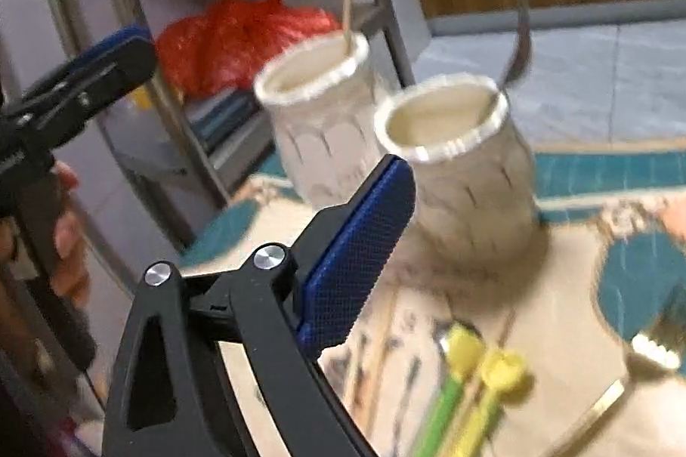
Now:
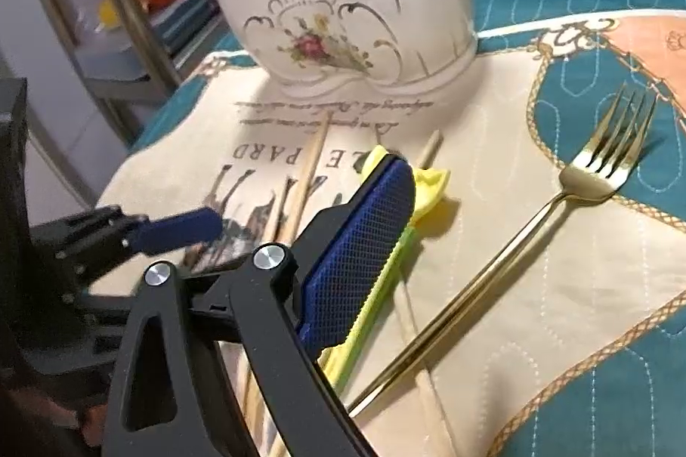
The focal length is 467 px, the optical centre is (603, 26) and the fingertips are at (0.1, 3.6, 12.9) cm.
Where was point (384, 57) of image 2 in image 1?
[458, 242]
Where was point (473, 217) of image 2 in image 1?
[549, 389]
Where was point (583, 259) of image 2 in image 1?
[647, 426]
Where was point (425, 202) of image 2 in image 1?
[507, 380]
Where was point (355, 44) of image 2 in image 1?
[430, 229]
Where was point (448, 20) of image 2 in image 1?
[518, 211]
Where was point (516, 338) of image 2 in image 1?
out of view
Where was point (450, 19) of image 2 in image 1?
[520, 209]
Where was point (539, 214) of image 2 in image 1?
[608, 390]
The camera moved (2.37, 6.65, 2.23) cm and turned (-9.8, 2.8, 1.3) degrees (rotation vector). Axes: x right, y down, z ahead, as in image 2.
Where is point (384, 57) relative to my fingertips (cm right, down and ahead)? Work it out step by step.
Same point in image 1: (458, 242)
Lens distortion: too large to triangulate
Depth by eye ≈ 22.8 cm
Right of the camera ≈ -11.6 cm
Down from the camera ≈ 1.6 cm
Offset = (right, down, depth) - fingertips = (-11.6, 1.6, 22.8) - (0.1, 3.6, 12.9) = (-11.7, -2.0, 9.9) cm
Between the fingers? no
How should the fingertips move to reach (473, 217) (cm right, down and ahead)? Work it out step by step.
Same point in image 1: (549, 389)
Lens distortion: large, but it has little effect on this depth
Without the rotation = (549, 389) rotated by (9.8, -2.8, -1.3) degrees = (539, 278)
Shift in x = 539 - 473 = 66 px
Pixels from centre = 539 - 603 = -64 px
Depth = (focal length · move right - pixels from centre · move ahead) / shift = (467 · 2.37 - (-64) · 2.23) / 66 = (1106.79 - (-142.72)) / 66 = 1249.51 / 66 = 18.9 cm
Right of the camera ≈ -5.8 cm
Down from the camera ≈ 8.4 cm
Offset = (right, down, depth) - fingertips = (-5.8, 8.4, 18.9) - (0.1, 3.6, 12.9) = (-5.9, 4.8, 6.0) cm
Between the fingers? no
